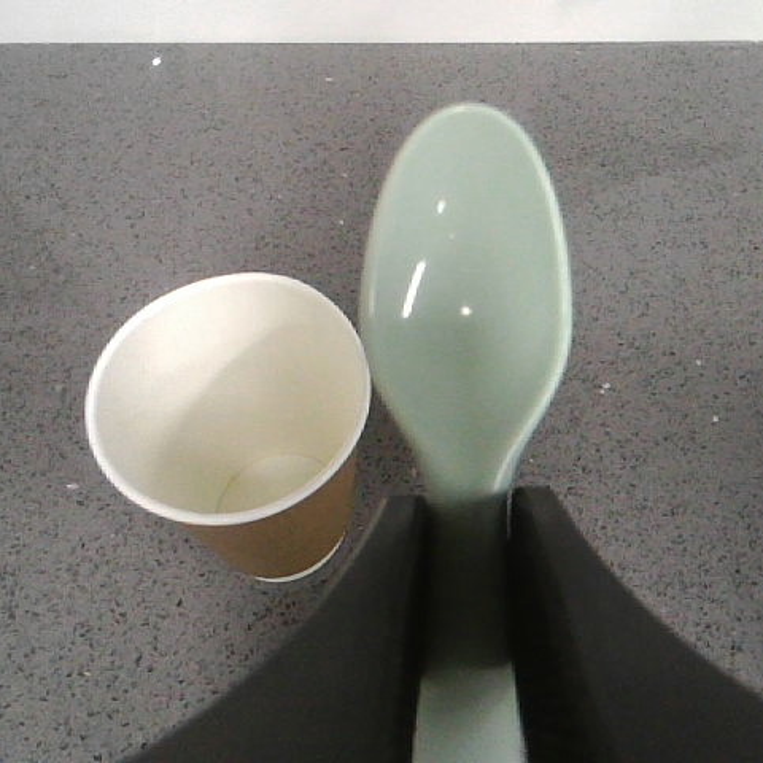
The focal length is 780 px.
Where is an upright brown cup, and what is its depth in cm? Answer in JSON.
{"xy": [229, 399], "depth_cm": 30.4}
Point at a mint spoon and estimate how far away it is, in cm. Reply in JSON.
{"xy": [468, 304], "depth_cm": 12.6}
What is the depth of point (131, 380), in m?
0.260
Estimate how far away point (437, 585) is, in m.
0.111
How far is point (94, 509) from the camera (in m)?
0.355
